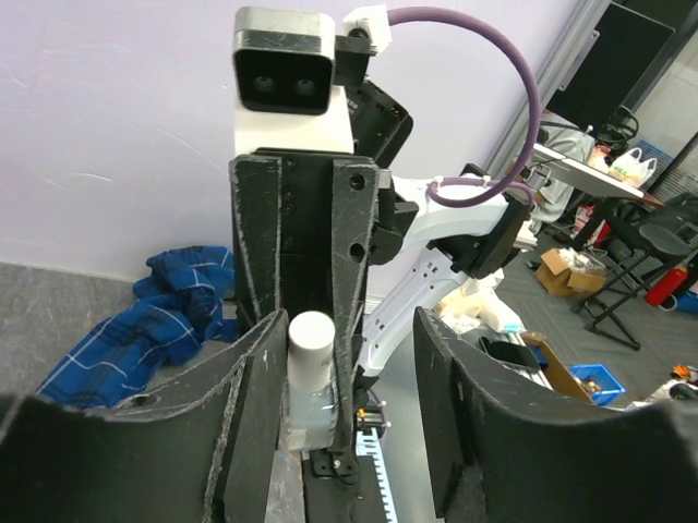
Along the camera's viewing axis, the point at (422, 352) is 4.9 inches out.
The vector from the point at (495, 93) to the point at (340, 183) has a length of 25.4 inches.
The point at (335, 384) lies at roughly 6.7 inches from the camera.
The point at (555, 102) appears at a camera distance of 33.9 inches.
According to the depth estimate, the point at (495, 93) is 28.8 inches from the camera.
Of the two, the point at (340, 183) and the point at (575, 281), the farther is the point at (575, 281).
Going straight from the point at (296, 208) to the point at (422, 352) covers 4.3 inches.
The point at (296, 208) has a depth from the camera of 8.2 inches.
